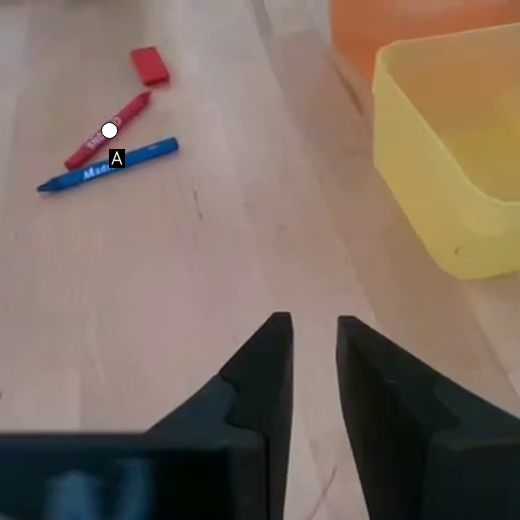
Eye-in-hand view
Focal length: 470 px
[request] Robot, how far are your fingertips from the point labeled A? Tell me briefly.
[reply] About 0.254 m from the point labeled A.
